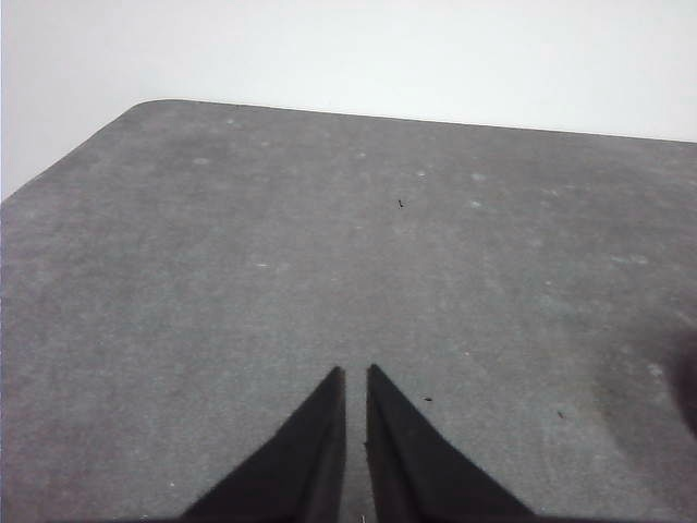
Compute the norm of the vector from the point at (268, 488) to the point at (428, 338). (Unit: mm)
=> approximately 252 mm
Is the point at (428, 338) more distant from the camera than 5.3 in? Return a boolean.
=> true
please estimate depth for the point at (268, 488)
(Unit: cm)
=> approximately 7.3 cm
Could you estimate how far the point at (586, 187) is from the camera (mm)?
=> approximately 552 mm
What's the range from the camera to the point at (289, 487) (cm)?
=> approximately 7.3 cm
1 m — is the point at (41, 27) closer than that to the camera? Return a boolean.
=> true
